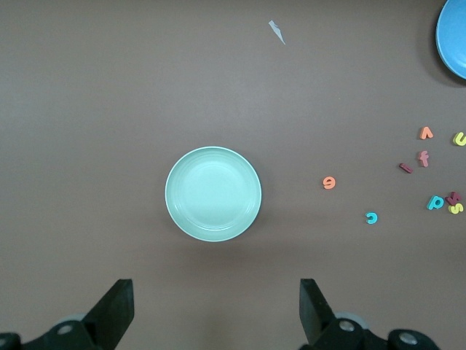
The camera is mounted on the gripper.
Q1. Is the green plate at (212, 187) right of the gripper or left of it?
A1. Left.

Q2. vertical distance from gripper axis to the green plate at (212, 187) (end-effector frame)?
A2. Up 0.005 m.

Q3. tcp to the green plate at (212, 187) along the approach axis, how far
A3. 0.431 m.

